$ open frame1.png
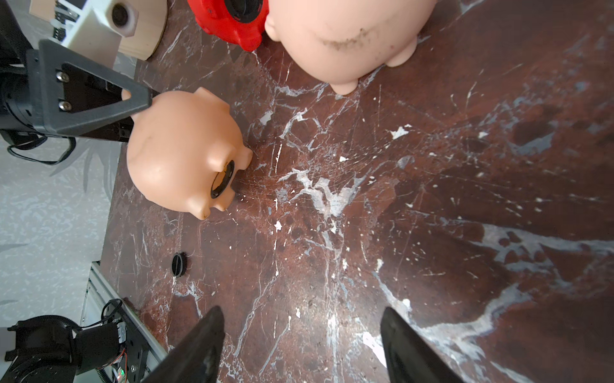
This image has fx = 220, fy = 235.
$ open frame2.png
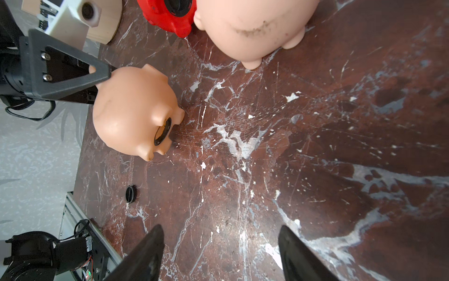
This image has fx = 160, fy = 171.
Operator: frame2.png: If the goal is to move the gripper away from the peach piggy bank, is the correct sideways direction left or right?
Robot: right
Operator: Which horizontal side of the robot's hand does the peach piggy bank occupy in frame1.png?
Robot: left
